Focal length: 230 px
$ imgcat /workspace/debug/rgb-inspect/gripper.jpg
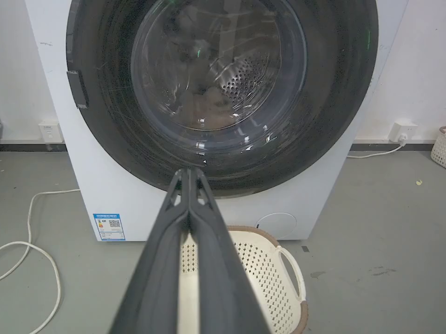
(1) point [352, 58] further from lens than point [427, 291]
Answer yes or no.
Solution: No
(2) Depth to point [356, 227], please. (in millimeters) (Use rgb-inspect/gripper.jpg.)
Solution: Approx. 810 mm
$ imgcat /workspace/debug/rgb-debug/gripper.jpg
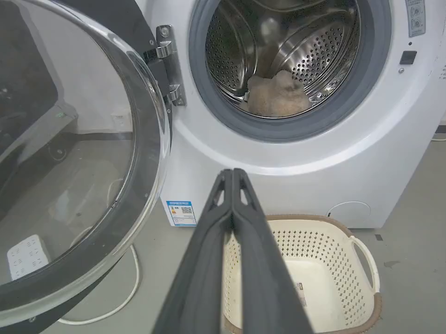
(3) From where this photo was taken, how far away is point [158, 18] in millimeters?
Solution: Approx. 368 mm
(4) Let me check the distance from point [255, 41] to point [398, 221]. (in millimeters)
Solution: Approx. 720 mm
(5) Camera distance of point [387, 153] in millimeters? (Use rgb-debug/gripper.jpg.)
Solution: Approx. 455 mm
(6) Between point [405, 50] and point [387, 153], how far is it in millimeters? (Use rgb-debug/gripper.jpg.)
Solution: Approx. 202 mm
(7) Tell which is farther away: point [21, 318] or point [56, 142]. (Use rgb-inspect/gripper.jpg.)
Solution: Point [56, 142]
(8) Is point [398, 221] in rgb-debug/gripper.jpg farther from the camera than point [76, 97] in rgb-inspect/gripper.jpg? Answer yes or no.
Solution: Yes
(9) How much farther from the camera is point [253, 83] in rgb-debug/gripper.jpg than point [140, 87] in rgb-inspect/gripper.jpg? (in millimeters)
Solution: 335 mm
